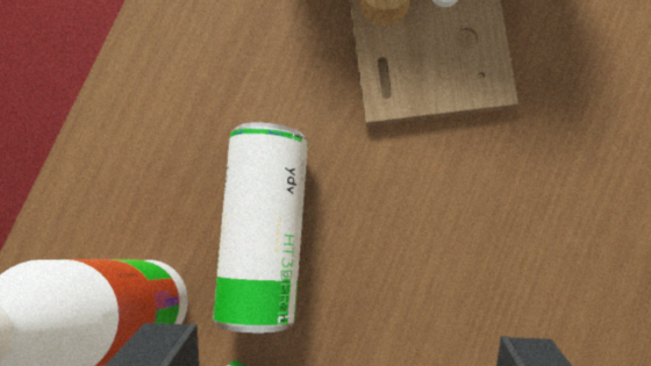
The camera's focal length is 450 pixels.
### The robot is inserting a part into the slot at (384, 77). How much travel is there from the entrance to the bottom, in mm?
7 mm

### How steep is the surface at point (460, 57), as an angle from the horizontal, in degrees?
0 degrees

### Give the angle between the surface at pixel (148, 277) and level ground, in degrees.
90 degrees

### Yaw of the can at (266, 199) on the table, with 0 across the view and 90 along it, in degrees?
86 degrees

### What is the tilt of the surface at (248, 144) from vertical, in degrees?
72 degrees

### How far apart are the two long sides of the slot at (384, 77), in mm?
7 mm

